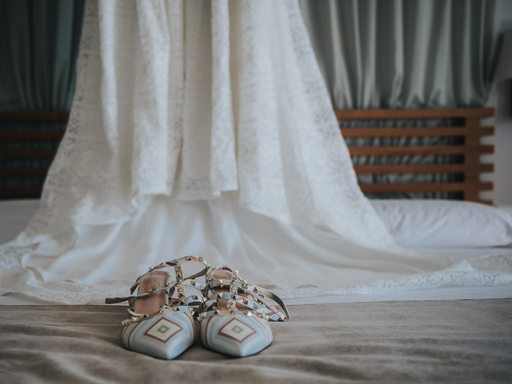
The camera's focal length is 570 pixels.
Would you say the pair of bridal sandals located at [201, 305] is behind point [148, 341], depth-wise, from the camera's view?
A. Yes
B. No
A
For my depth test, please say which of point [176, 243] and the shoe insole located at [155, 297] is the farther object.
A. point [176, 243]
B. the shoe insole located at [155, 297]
A
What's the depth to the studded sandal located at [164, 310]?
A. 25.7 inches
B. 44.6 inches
A
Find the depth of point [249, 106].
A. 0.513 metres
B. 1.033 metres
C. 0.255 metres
B
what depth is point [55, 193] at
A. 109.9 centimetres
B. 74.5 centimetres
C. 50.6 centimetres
A
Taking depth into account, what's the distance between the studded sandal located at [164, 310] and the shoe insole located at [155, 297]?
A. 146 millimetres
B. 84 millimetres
B
